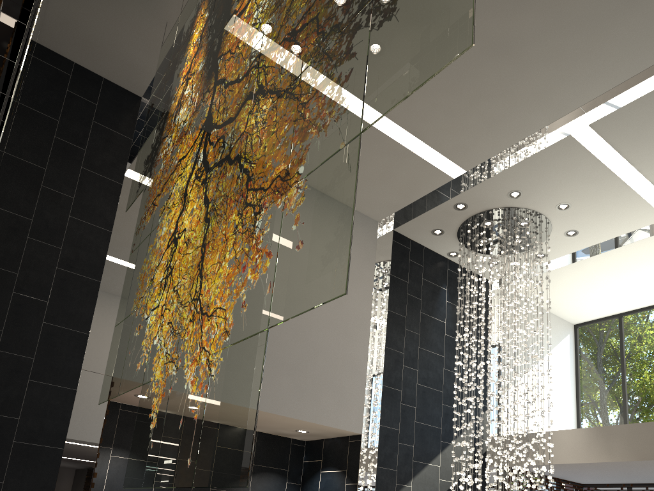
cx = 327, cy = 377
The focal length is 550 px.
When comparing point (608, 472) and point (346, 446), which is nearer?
point (346, 446)

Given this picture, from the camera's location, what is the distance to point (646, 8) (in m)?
4.56

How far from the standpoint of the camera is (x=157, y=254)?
3443 mm

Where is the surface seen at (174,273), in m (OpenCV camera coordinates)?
(-0.85, -0.58, 3.07)

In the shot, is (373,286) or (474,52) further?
(373,286)

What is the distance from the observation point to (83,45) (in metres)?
5.46

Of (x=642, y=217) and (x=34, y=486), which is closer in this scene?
(x=34, y=486)

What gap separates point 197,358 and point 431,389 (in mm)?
6055

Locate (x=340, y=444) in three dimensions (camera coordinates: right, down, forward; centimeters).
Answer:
(18, 90, 752)

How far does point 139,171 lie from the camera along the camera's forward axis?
14.7ft

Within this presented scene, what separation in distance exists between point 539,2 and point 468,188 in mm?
2594

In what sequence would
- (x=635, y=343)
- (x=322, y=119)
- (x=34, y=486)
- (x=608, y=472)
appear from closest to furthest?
(x=322, y=119) < (x=34, y=486) < (x=608, y=472) < (x=635, y=343)

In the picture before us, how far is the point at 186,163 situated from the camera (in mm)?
3393

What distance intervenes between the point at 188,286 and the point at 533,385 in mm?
5302

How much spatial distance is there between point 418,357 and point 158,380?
18.7 ft

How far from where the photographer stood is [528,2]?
4603mm

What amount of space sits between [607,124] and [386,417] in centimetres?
422

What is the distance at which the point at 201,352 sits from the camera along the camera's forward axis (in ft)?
8.05

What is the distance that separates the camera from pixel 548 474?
30.4 feet

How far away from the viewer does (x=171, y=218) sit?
3.38 m

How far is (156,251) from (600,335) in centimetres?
941

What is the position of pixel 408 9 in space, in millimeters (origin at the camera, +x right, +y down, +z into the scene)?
(255, -1153, 1727)

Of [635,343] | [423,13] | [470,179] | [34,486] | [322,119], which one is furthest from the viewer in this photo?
[635,343]
